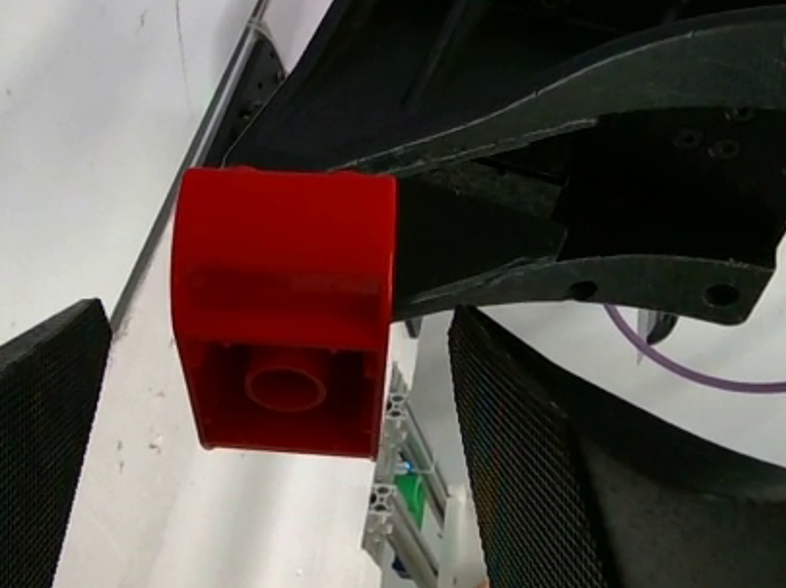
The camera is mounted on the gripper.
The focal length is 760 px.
Before I do anything, I need to know how wide the red lego at 284,309 is. (in millimetres) Digits only.
Answer:
31
What depth does the camera see the red lego at 284,309 at, in millimetres? Digits only.
Answer:
107
